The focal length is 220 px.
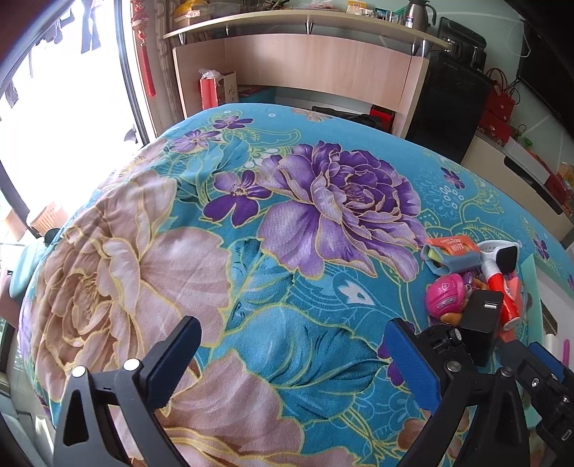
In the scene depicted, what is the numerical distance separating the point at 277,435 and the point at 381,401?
7.0cm

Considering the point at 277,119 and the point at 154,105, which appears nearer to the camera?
the point at 277,119

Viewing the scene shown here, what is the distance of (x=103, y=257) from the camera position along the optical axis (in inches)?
6.16

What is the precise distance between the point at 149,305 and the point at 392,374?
0.611 feet

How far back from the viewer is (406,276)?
0.559 ft

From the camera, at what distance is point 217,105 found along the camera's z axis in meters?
0.985

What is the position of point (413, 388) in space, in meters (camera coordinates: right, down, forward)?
(0.052, 0.058, 0.071)

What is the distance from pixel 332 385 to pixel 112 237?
23.5 centimetres

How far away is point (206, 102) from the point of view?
0.983 metres

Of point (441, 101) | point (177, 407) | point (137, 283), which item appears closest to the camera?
point (177, 407)

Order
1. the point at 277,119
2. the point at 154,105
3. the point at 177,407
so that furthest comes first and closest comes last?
1. the point at 154,105
2. the point at 277,119
3. the point at 177,407

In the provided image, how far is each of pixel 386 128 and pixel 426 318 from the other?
52.20 inches

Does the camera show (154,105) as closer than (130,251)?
No

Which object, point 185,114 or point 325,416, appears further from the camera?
point 185,114

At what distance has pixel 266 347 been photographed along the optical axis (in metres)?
0.133

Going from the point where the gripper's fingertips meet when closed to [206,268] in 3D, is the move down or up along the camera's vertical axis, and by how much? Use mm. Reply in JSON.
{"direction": "up", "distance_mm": 23}

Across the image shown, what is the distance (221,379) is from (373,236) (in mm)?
171

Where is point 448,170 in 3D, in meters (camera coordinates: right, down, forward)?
(0.248, -0.131, 0.266)

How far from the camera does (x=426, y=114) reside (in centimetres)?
81.1

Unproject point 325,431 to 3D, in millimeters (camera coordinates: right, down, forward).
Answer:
(21, 110, 102)

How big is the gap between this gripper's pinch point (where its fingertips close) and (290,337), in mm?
22

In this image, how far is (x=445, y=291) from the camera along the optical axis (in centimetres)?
13.3

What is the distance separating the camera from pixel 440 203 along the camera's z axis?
22.4 centimetres

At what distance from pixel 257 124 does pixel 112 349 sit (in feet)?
1.150

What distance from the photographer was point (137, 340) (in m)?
0.127

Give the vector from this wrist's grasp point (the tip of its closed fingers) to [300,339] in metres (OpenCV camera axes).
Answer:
(0.007, 0.022, 0.008)

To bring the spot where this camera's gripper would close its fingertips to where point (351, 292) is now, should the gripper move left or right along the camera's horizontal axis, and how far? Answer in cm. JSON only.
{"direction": "right", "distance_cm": 4.5}
